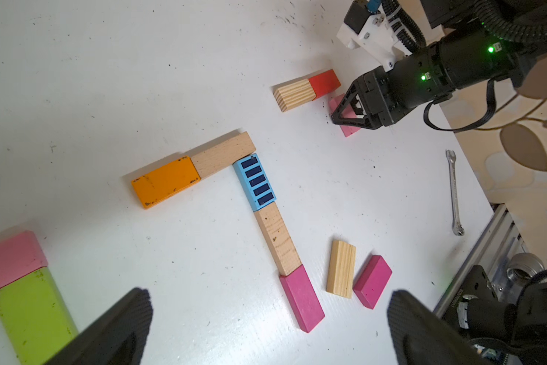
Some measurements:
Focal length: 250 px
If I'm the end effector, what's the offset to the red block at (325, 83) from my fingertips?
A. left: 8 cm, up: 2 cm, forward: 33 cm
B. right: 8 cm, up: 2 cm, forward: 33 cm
B
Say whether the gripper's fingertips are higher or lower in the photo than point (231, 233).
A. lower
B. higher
A
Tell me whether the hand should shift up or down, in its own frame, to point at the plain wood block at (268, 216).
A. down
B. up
A
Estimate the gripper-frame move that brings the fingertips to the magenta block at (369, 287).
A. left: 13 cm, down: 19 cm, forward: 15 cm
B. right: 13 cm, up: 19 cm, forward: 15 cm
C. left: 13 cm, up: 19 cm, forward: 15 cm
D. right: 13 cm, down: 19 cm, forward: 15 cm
D
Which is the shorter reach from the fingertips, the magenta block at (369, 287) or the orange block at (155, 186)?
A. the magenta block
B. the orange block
B
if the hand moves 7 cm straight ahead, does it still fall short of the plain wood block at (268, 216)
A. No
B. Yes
B
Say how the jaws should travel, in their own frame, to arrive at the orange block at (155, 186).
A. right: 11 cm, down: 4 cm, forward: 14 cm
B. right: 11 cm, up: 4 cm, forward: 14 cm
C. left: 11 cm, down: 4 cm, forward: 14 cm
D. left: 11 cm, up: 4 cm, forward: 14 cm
C
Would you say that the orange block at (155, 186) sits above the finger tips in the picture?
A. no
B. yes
B
